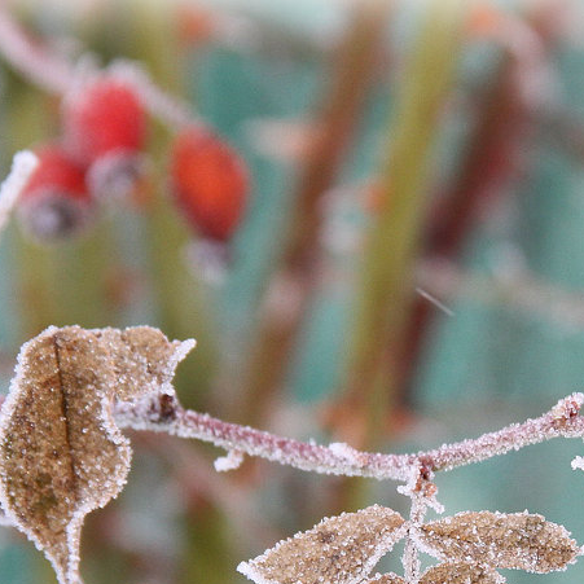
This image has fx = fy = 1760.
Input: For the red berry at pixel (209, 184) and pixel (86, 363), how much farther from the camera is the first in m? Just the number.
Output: 0.089
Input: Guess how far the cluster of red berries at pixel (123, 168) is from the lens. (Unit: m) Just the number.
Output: 0.241
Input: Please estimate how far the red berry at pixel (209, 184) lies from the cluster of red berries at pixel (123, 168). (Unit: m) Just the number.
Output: 0.012
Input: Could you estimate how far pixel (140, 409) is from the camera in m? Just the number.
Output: 0.153
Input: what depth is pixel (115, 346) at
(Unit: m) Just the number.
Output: 0.154
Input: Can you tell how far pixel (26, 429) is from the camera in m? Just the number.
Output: 0.149
